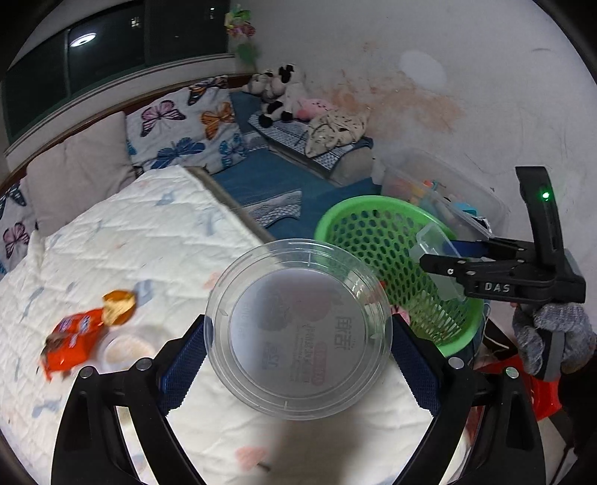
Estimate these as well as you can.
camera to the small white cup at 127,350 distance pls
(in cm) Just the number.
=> 15.5
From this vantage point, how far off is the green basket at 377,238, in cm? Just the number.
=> 41.3
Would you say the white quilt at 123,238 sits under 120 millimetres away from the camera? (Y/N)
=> N.
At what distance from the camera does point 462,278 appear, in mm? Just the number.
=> 152
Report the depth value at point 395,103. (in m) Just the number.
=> 0.736
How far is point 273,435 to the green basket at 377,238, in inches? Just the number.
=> 14.3
